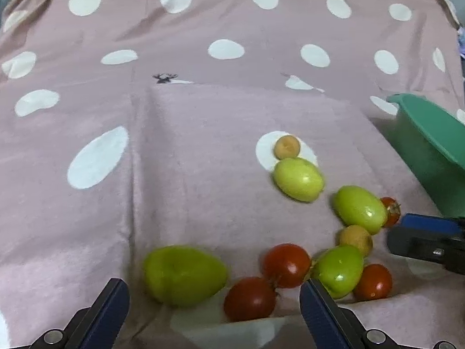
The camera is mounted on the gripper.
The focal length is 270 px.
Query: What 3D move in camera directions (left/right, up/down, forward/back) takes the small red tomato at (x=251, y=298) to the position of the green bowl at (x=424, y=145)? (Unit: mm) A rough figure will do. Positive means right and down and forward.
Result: [+196, -117, +66]
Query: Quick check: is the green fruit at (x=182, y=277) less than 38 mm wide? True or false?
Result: false
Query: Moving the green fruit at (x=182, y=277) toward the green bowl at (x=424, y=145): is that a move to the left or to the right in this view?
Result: right
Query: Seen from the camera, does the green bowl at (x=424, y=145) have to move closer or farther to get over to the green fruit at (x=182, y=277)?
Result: closer
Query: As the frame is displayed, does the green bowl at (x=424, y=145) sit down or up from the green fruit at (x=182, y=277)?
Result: up
